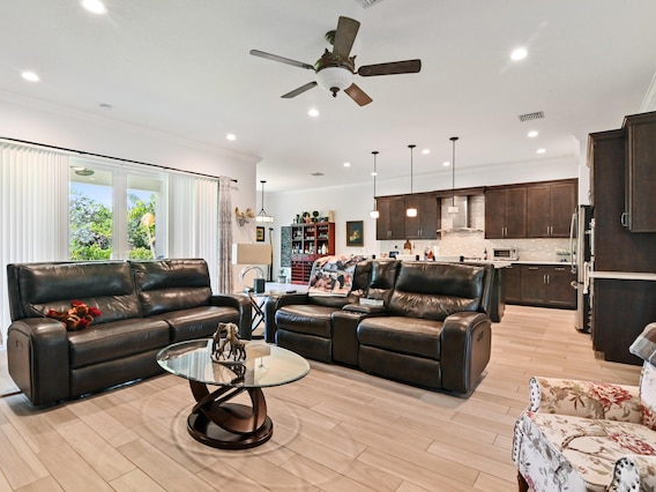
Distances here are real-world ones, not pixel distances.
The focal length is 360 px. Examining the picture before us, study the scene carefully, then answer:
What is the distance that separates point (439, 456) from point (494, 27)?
3.06m

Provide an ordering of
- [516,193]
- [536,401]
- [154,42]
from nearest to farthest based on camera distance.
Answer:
1. [536,401]
2. [154,42]
3. [516,193]

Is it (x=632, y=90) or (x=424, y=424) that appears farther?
(x=632, y=90)

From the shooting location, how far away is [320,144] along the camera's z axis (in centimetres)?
612

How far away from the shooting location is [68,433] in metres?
2.29

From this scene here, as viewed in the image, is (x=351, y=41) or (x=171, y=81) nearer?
(x=351, y=41)

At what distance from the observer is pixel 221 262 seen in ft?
20.3

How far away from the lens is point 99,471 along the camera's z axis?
191cm

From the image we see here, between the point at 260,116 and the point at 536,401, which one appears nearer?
the point at 536,401

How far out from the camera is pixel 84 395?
112 inches

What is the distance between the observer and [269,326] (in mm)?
4077

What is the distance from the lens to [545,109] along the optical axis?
4.35 meters

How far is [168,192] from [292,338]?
3.40m

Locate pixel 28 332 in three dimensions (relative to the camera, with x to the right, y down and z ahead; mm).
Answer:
(-2183, 627, 2651)

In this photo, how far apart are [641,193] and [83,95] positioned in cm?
595

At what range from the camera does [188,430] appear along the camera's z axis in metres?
2.27

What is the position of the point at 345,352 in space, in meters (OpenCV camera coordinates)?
(0.17, 1.03, 3.44)

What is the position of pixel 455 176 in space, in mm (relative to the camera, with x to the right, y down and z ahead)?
(2911, -1593, 8092)

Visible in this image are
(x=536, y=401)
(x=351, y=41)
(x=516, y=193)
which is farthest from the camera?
(x=516, y=193)

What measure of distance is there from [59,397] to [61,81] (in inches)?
125

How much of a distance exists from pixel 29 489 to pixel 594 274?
4.81m

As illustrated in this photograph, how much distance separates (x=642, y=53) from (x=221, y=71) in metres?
3.85

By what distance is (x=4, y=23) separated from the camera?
2.84 meters
